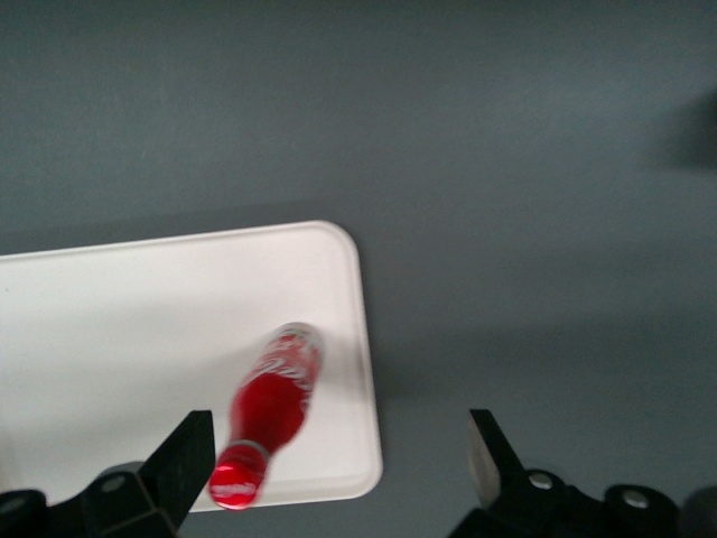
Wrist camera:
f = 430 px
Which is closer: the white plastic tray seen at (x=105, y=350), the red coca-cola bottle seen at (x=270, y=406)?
the red coca-cola bottle
